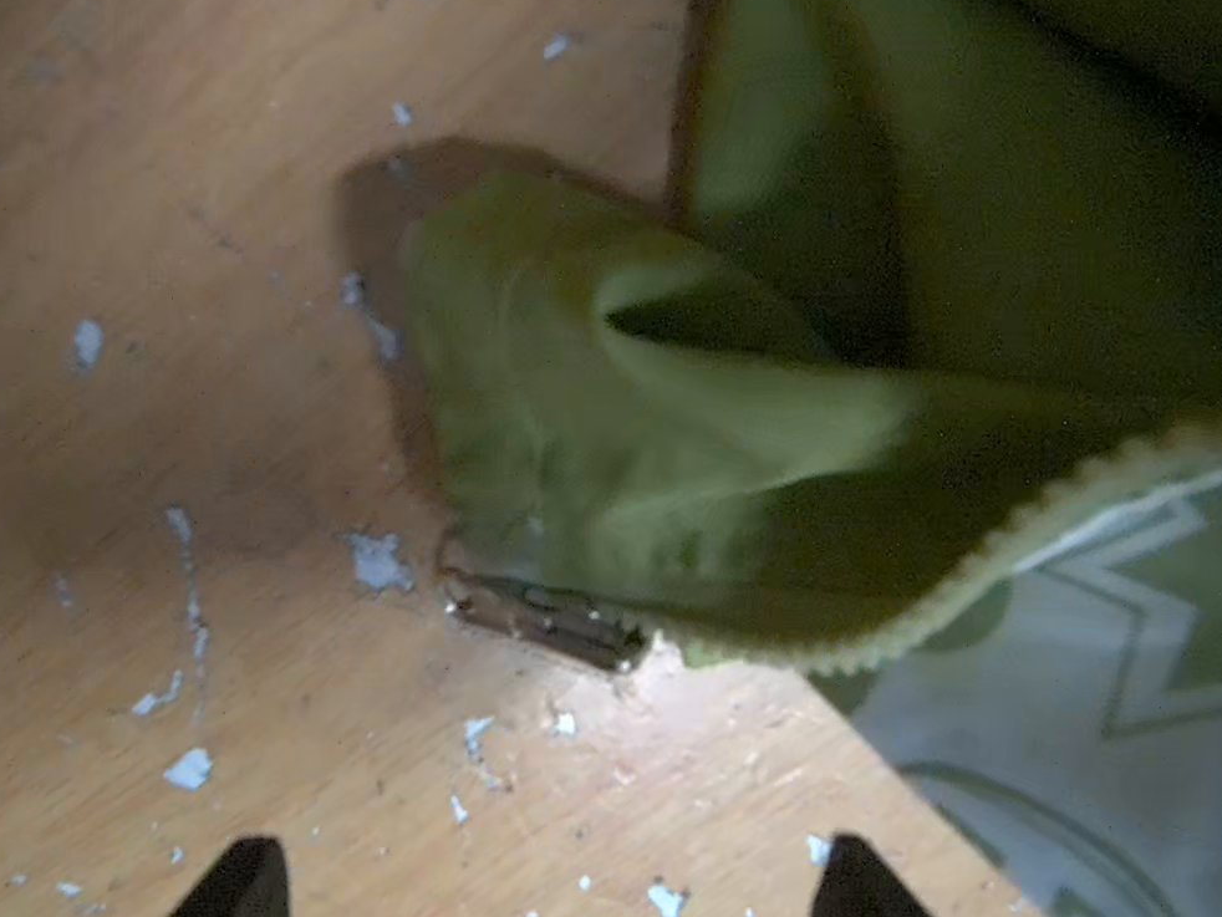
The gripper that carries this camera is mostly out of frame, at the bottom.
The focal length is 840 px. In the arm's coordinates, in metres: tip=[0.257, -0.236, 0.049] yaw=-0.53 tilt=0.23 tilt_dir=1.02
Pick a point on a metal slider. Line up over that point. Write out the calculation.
Metal slider: pixel (545, 615)
Going straight down, the gripper lands at: (532, 674)
Offset right in the picture ≈ 0.002 m
Offset up in the picture ≈ 0.013 m
Picture right, in the arm's axes = (cos(yaw), sin(yaw)) = (cos(-0.53), sin(-0.53)) = (0.863, -0.506)
Picture up, in the arm's axes = (-sin(yaw), cos(yaw)) = (0.506, 0.863)
Move = offset right × picture right + offset up × picture up = 0.002 × (0.863, -0.506) + 0.013 × (0.506, 0.863) = (0.008, 0.010) m
Goal = tip + move = (0.257, -0.236) + (0.008, 0.010) = (0.265, -0.226) m
Length of the move = √(0.008² + 0.010²) = 0.013 m
Lined up to begin with (within 0.02 m)? 0.013 < 0.02, so yes
